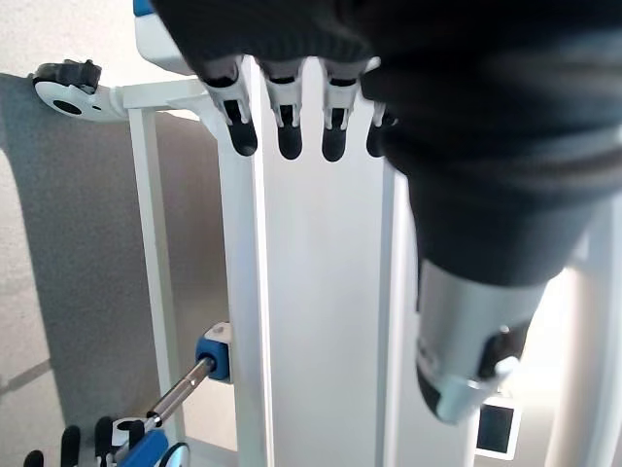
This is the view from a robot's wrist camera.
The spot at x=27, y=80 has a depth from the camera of 48.6cm.
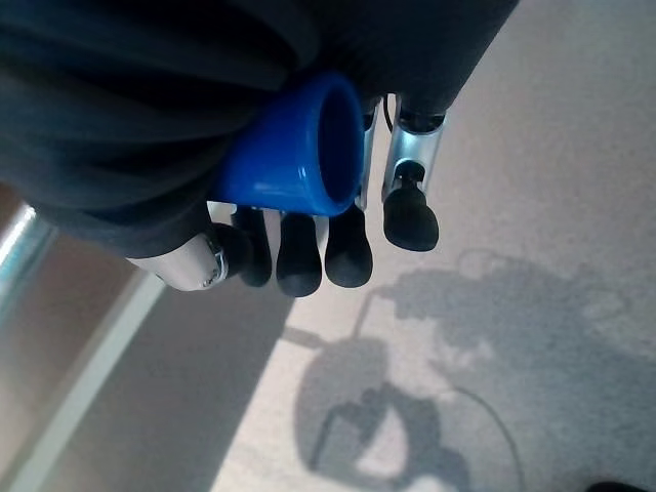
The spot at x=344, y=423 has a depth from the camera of 44.3cm.
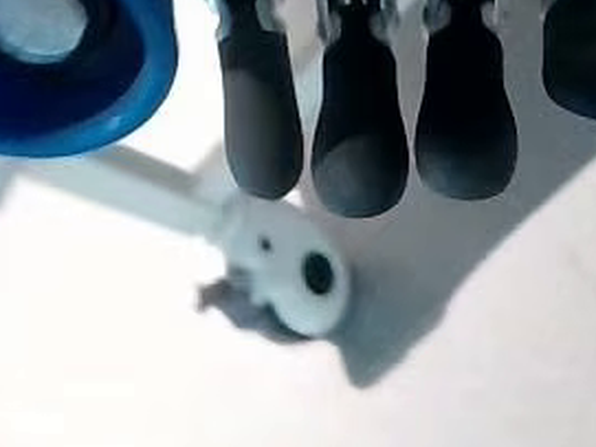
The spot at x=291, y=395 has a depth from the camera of 67.8cm.
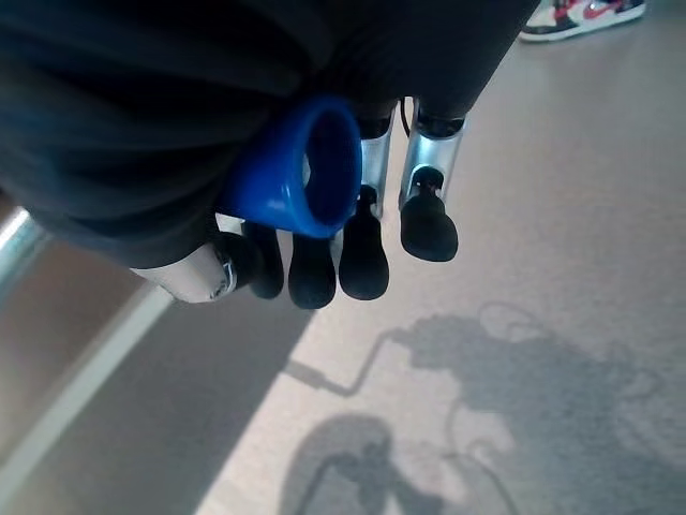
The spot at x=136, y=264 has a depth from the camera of 7.5cm.
